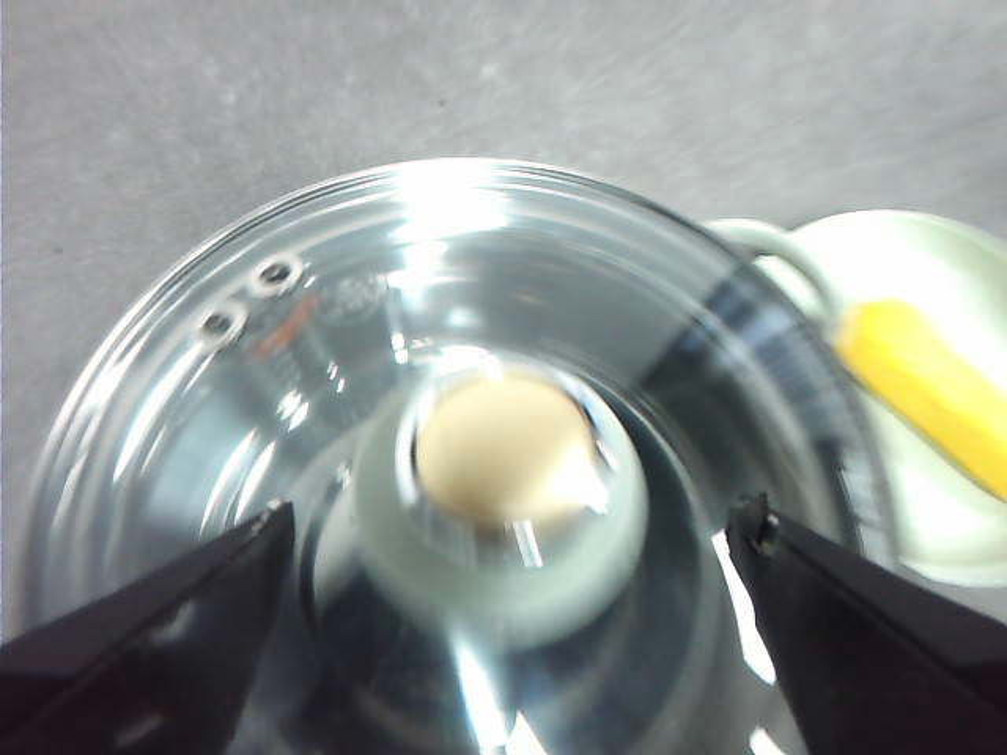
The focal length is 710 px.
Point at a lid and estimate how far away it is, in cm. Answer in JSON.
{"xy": [512, 386], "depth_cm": 15.8}
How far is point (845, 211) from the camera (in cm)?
42.9
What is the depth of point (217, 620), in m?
0.10
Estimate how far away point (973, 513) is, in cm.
35.6
